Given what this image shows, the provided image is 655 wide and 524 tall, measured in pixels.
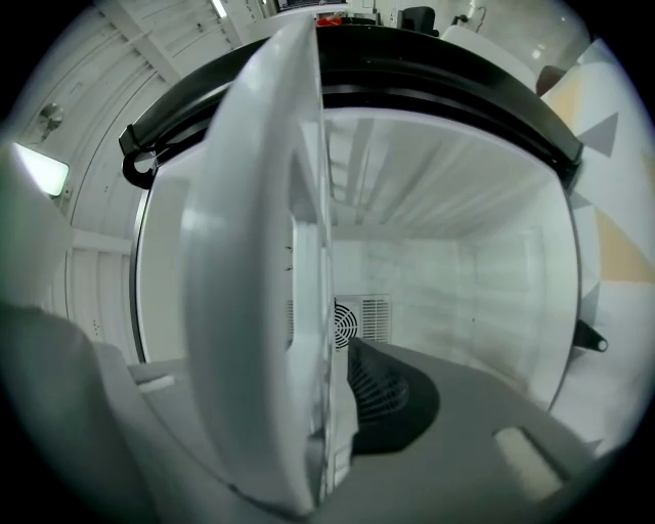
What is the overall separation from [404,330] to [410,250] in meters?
0.149

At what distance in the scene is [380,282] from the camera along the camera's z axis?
0.267 m

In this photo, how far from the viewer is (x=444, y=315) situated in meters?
0.246

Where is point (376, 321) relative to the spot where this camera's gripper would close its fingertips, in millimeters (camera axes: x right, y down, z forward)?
(92, 57, 154)

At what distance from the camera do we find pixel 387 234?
272 mm

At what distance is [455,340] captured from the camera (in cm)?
23.1

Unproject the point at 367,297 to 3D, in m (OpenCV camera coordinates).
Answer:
(0.069, 0.065, 0.266)

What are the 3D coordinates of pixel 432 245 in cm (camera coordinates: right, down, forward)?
(19.8, -3.0, 26.2)

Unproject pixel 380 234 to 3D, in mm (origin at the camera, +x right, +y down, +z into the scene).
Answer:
(94, -48, 274)

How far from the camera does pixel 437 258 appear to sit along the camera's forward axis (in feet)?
0.850

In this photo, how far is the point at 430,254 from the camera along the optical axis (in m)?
0.262

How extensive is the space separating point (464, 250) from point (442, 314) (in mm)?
135

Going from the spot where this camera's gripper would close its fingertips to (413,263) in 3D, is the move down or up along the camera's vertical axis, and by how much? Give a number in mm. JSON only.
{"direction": "up", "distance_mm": 48}

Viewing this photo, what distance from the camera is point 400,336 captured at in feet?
0.832

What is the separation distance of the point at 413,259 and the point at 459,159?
19.6 cm

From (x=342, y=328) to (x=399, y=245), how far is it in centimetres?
18.2

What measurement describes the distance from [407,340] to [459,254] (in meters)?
0.195

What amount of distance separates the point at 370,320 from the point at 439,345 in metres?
0.152

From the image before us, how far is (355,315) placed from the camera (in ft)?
0.855

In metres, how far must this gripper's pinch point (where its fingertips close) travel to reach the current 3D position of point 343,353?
0.183

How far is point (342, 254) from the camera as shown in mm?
277
